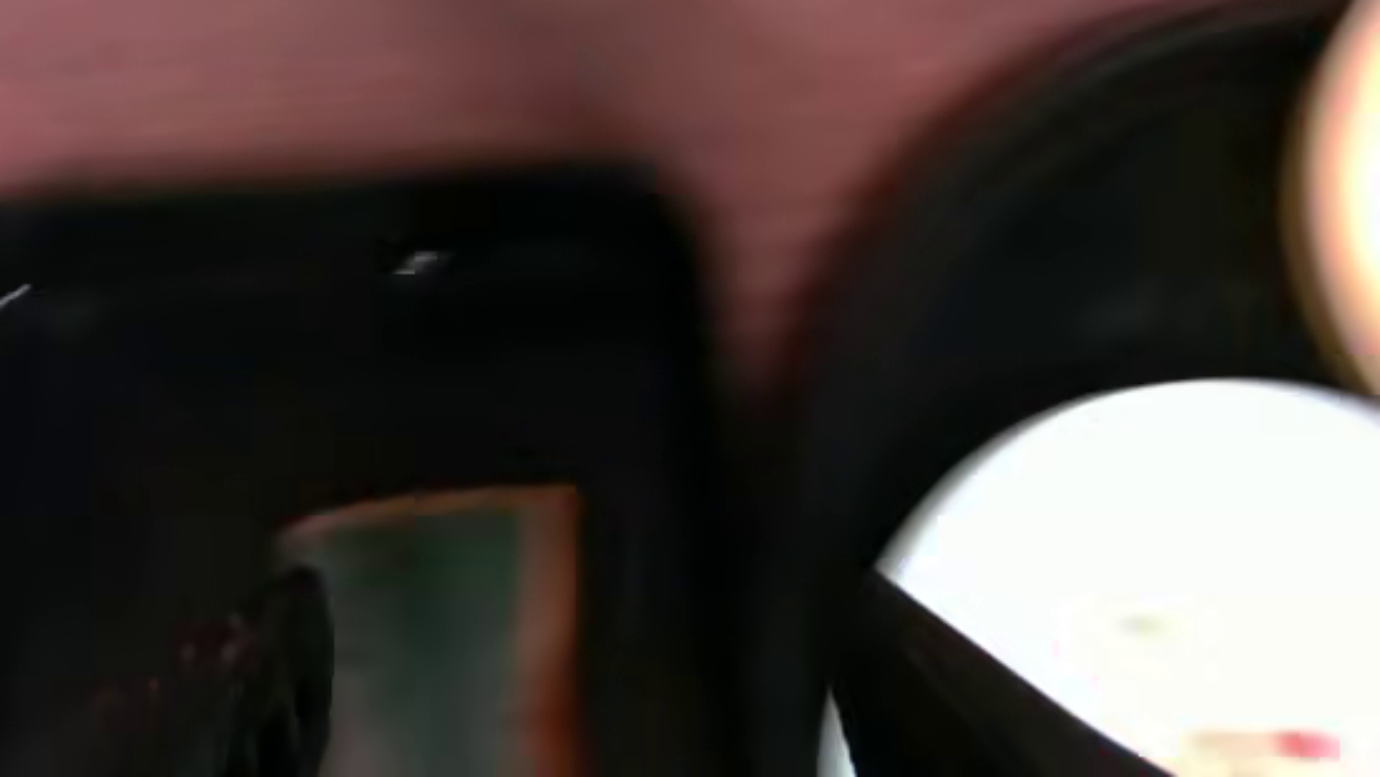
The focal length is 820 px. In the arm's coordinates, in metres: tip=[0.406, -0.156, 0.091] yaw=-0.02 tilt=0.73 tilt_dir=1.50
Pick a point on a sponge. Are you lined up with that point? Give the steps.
Sponge: pixel (441, 612)
Going straight down, the gripper lands at: (556, 585)
Offset right in the image ≈ -0.026 m
Offset up in the image ≈ -0.006 m
Image right, in the arm's axes = (cos(yaw), sin(yaw)) = (cos(-0.02), sin(-0.02)) = (1.000, -0.020)
Image up, in the arm's axes = (-sin(yaw), cos(yaw)) = (0.020, 1.000)
Move = offset right × image right + offset up × image up = -0.026 × (1.000, -0.020) + (-0.006) × (0.020, 1.000) = (-0.026, -0.005) m
Target = tip + move = (0.406, -0.156) + (-0.026, -0.005) = (0.380, -0.161) m
Distance to move = √((-0.026)² + (-0.005)²) = 0.026 m
Lined up (within 0.02 m)? 0.026 ≥ 0.02, so no
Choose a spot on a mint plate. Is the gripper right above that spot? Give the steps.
Mint plate: pixel (1155, 577)
Going straight down, the gripper lands at: (556, 585)
Offset right in the image ≈ 0.141 m
Offset up in the image ≈ 0.003 m
Image right, in the arm's axes = (cos(yaw), sin(yaw)) = (cos(-0.02), sin(-0.02)) = (1.000, -0.020)
Image up, in the arm's axes = (-sin(yaw), cos(yaw)) = (0.020, 1.000)
Move = offset right × image right + offset up × image up = 0.141 × (1.000, -0.020) + 0.003 × (0.020, 1.000) = (0.141, 0.000) m
Target = tip + move = (0.406, -0.156) + (0.141, 0.000) = (0.547, -0.156) m
Distance to move = √(0.141² + 0.000²) = 0.141 m
Lined up (within 0.02 m)? 0.141 ≥ 0.02, so no
